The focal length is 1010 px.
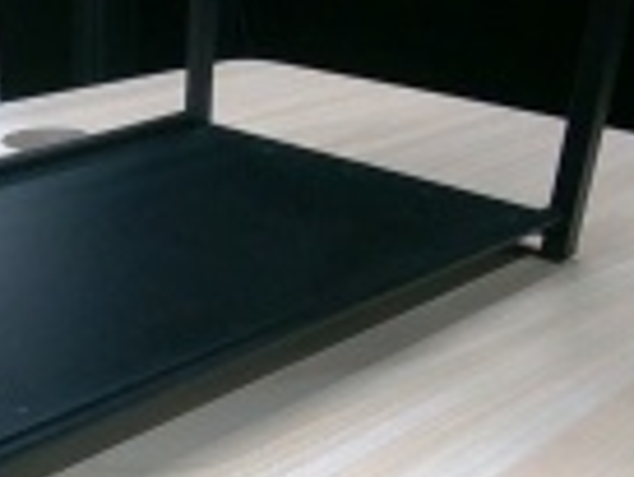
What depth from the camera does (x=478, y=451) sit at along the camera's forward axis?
0.295 meters

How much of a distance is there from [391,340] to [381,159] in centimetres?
20.8

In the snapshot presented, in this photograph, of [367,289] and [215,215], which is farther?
[215,215]

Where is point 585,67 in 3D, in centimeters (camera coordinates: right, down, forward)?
(10.2, -6.6, 43.0)

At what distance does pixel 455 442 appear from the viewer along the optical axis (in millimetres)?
297

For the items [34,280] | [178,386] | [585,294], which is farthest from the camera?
[585,294]

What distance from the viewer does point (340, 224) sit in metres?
0.416

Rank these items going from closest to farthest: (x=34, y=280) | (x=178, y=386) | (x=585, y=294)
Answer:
(x=178, y=386)
(x=34, y=280)
(x=585, y=294)

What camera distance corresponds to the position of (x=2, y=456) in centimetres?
24.0

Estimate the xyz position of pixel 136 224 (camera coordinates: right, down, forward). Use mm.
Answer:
(-73, -6, 402)

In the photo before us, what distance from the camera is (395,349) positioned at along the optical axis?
0.349 metres

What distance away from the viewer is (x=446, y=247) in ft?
1.309

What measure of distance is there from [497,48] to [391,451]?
3.450 ft

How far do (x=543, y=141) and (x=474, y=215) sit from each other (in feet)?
0.578

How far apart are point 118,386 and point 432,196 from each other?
0.703 feet

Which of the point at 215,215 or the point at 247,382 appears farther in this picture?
the point at 215,215

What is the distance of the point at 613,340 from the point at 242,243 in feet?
0.443

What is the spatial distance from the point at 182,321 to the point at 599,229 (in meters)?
0.229

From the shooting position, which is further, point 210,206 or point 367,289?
point 210,206

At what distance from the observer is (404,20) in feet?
4.456

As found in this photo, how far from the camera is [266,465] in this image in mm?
275

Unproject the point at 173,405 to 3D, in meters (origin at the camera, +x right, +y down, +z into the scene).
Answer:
(-0.043, 0.050, 0.299)

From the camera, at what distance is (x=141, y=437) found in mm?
283
